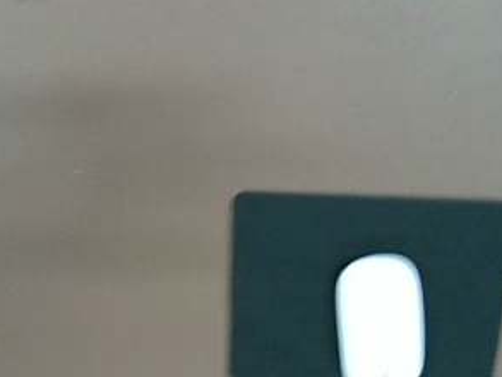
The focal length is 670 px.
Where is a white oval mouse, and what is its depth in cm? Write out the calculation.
Pixel: (379, 288)
Edges: (338, 323), (424, 323)
Span in the image = 424 − 338 = 86 px
True span ≈ 6.3 cm
Distance = focal length × true span / span in the image = 670 × 6.3 / 86 = 49.1 cm
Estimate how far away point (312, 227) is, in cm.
49.5
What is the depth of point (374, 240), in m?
0.494
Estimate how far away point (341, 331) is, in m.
0.512
